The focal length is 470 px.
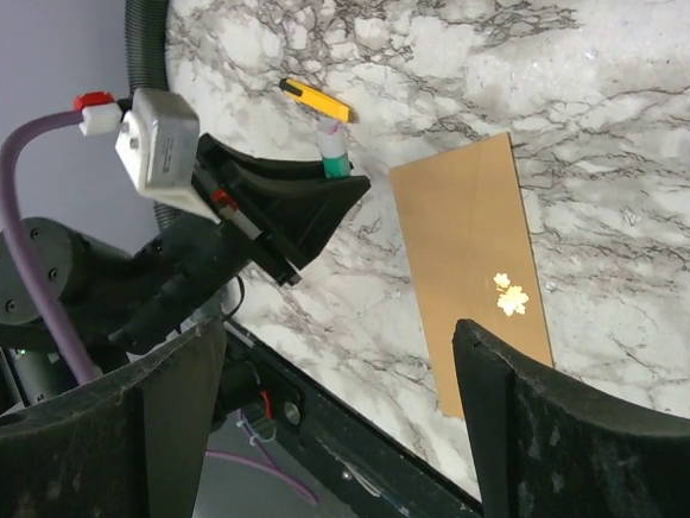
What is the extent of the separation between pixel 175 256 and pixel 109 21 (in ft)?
1.613

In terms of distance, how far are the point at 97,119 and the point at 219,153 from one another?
0.247ft

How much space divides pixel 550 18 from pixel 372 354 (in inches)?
12.53

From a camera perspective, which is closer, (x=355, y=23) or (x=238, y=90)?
(x=355, y=23)

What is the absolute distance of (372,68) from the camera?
1.275 ft

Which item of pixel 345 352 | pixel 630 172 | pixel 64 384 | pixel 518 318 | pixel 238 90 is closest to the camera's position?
pixel 630 172

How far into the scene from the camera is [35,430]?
0.218 feet

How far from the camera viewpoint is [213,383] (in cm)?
13.7

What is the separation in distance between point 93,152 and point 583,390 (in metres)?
0.727

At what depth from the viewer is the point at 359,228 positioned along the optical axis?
0.438 meters

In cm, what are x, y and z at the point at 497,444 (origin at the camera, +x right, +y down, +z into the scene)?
(3.4, 4.2, 10.2)

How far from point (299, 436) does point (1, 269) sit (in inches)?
16.83

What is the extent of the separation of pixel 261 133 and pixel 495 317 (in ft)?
1.050

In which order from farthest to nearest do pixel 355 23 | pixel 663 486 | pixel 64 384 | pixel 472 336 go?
pixel 355 23
pixel 64 384
pixel 472 336
pixel 663 486

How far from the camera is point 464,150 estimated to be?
34.2cm

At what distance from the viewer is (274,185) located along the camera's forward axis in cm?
30.7

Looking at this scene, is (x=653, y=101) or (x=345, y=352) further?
(x=345, y=352)

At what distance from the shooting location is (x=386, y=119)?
0.389 metres

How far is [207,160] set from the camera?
0.296 meters

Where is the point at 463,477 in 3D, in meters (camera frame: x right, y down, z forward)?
(0.107, 0.197, 0.411)

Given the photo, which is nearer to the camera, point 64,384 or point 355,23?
point 64,384

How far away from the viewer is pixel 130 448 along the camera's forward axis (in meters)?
0.087

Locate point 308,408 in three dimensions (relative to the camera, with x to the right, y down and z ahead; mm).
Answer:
(-44, 180, 560)
